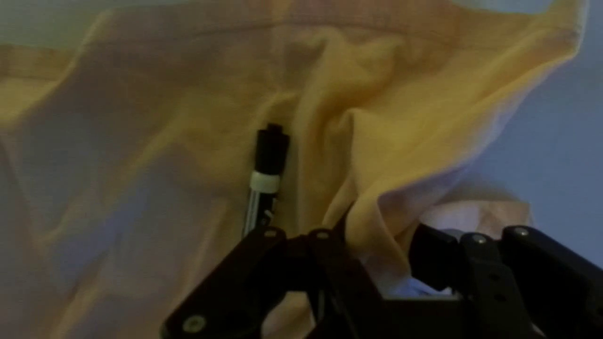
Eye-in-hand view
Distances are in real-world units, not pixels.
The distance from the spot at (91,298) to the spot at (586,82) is 35 cm.
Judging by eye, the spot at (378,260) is 10 cm from the camera.
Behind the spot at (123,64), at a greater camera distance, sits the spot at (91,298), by 5 cm.
